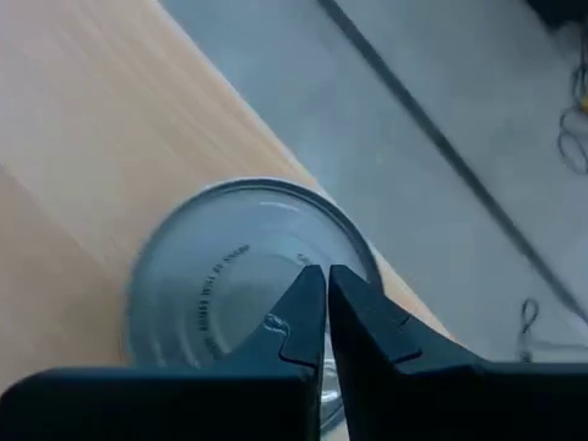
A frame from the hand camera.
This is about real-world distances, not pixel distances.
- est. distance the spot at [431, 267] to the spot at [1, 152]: 4.6ft.
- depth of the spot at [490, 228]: 5.1ft.
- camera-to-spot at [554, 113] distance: 6.1ft.
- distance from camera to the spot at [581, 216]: 5.8ft.
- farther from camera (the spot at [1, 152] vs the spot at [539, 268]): The spot at [539, 268].
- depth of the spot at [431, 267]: 4.6ft.
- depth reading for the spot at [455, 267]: 4.7ft.
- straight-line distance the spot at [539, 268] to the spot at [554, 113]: 2.5ft.
